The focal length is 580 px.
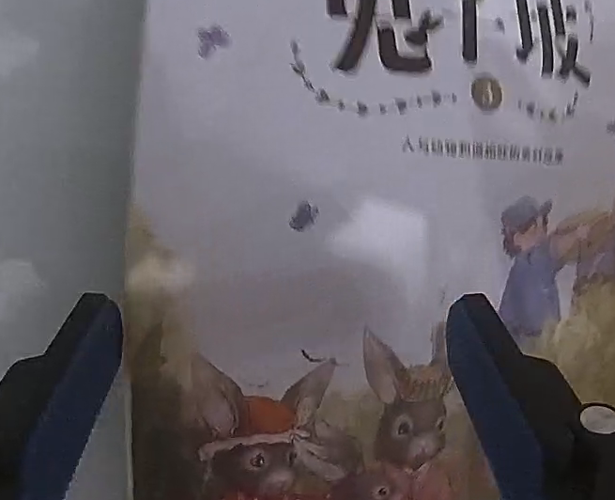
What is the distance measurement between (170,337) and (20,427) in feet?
0.163

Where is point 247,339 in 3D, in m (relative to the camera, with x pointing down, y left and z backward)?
(0.020, 0.013, -0.127)

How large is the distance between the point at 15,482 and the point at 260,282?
7.1cm

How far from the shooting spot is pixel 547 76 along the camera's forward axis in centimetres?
14.9

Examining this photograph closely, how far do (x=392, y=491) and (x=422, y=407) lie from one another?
2.3cm

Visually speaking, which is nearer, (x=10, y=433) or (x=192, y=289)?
(x=10, y=433)

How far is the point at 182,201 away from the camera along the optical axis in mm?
121

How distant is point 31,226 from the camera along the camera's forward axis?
0.125 m

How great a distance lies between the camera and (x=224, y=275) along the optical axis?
0.124 m

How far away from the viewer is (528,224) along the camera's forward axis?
149 mm

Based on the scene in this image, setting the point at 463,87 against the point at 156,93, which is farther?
the point at 463,87

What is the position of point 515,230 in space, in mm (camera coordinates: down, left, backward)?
(-4, -55, -148)

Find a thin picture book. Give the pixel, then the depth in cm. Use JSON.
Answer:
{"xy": [392, 203], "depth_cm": 13.6}

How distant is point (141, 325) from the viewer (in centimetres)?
11.9

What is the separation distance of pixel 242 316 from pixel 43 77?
7.3 centimetres

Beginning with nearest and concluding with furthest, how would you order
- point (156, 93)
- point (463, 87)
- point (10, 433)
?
1. point (10, 433)
2. point (156, 93)
3. point (463, 87)

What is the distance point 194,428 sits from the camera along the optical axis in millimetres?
124

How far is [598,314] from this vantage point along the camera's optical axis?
0.157m
